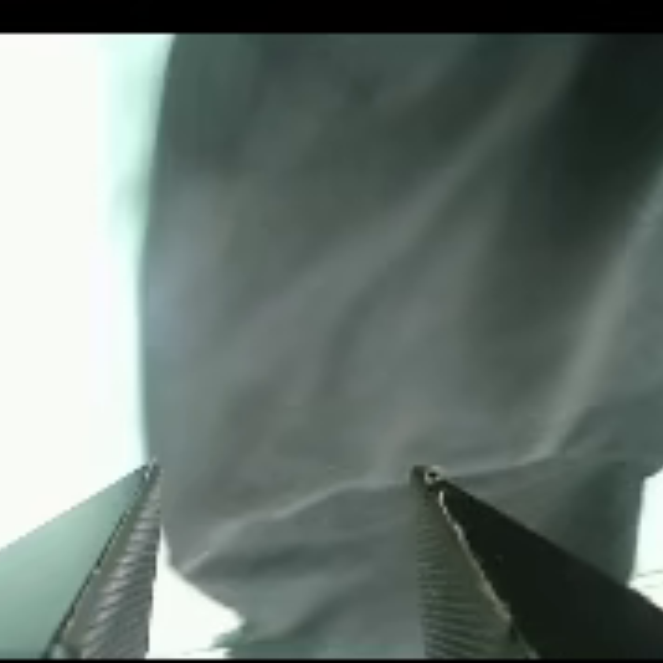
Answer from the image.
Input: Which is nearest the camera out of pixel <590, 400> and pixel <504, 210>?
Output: pixel <504, 210>
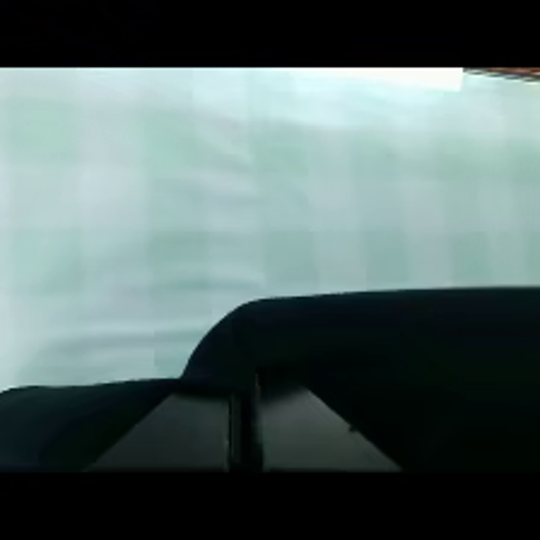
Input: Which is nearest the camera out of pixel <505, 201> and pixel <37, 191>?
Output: pixel <37, 191>
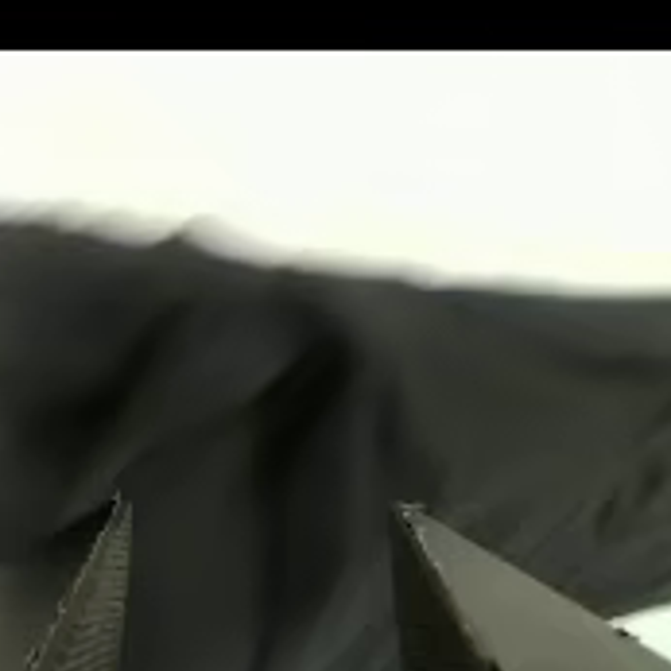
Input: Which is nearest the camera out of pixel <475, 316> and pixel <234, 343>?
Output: pixel <234, 343>
